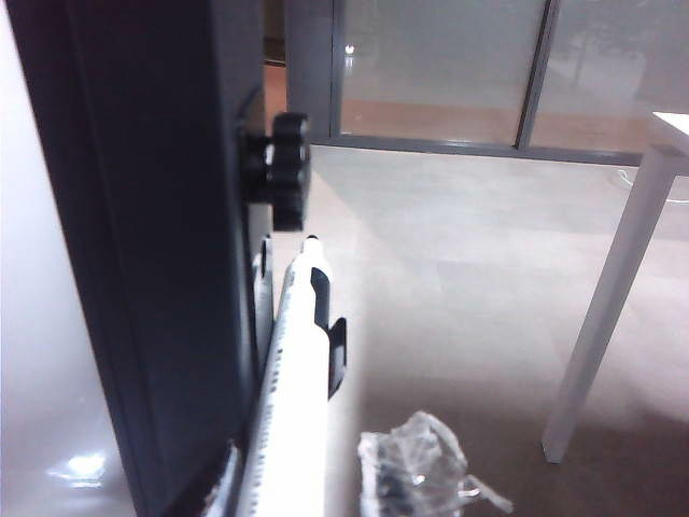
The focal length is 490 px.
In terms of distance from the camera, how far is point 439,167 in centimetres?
259.2

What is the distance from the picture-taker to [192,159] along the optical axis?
0.074 m

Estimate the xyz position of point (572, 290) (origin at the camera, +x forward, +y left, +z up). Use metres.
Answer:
(1.682, -0.758, -0.114)

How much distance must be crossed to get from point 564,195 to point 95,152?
2556mm

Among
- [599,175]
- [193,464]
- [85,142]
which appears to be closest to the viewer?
[85,142]

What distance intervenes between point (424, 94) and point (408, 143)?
0.890 feet

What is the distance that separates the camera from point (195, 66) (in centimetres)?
6.7

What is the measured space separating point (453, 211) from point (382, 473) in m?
2.127

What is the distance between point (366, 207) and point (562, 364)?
41.74 inches

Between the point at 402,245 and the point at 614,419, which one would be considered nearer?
the point at 614,419

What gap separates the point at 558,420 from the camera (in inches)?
41.03

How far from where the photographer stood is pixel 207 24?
65mm

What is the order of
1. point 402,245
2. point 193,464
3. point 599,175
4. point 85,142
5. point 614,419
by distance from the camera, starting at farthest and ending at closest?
point 599,175, point 402,245, point 614,419, point 193,464, point 85,142

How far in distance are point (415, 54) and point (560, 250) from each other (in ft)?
3.998

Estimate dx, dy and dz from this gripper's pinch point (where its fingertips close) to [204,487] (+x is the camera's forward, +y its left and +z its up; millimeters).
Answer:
(-14, 16, -1)

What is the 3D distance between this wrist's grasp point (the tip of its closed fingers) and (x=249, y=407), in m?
0.014

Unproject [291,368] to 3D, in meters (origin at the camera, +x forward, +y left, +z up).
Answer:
(0.102, 0.012, -0.023)

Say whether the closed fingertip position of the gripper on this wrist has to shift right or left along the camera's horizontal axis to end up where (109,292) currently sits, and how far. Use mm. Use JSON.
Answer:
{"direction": "left", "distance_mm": 35}

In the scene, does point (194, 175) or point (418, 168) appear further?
point (418, 168)

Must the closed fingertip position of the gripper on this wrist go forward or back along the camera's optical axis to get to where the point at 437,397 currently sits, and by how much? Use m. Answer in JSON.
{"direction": "forward", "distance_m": 1.144}

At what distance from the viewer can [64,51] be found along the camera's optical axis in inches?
2.72

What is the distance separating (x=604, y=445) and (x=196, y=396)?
4.221 feet

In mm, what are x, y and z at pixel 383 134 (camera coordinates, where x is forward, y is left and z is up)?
(2664, -180, 669)

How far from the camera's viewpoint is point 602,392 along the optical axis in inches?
50.56

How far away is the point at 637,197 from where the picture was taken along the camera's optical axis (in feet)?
2.477

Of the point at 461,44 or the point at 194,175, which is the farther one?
the point at 461,44

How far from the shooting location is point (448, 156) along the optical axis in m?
2.743
